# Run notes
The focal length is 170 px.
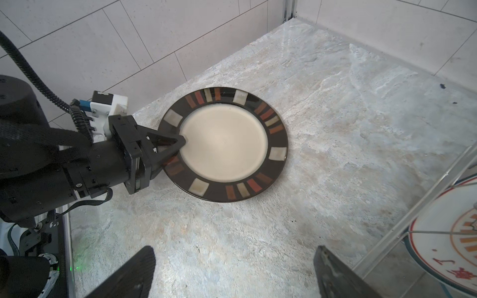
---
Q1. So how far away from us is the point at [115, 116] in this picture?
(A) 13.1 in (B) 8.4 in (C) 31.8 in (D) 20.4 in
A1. B

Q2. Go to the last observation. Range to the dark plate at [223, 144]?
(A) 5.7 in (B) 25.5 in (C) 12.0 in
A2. C

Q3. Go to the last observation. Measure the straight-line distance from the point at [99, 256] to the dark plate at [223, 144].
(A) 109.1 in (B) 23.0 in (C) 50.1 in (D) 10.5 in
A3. D

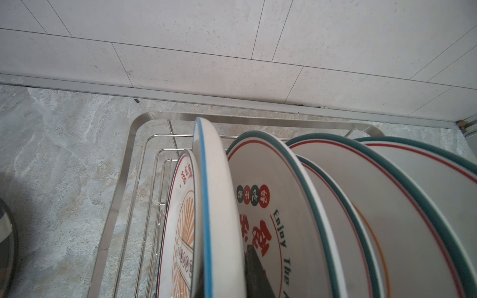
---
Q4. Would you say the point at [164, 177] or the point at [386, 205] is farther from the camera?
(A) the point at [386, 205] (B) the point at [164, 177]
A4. B

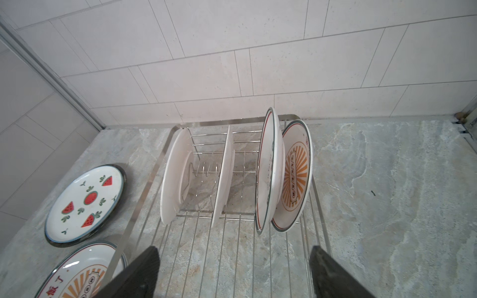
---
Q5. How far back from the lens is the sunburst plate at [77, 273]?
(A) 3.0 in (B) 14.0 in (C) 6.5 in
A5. B

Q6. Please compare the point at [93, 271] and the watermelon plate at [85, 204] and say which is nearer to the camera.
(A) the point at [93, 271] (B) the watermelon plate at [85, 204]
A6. A

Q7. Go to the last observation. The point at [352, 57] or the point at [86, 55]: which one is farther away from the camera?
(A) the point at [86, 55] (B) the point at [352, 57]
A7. A

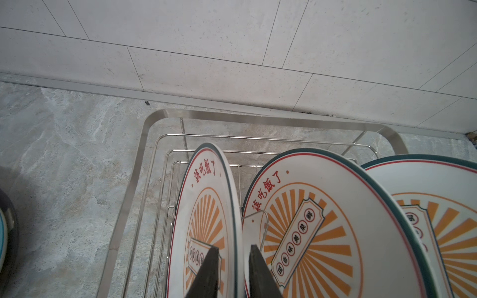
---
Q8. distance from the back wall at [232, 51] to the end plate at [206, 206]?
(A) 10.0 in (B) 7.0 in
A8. A

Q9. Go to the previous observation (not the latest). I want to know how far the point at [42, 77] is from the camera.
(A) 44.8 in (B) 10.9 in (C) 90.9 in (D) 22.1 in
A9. D

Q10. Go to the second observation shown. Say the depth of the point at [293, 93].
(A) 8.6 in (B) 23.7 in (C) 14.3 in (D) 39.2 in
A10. C

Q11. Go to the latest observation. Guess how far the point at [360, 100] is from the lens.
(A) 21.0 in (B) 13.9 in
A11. B

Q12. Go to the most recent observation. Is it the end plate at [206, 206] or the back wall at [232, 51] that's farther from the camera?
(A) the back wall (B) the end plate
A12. A

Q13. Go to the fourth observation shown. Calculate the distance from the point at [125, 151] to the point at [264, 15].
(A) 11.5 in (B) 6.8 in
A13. A

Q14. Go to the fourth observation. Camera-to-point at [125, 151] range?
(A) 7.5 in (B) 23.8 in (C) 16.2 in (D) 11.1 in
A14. D

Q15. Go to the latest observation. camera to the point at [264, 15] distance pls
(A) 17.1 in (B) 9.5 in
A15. B

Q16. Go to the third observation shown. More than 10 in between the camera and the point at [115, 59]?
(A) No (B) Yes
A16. B

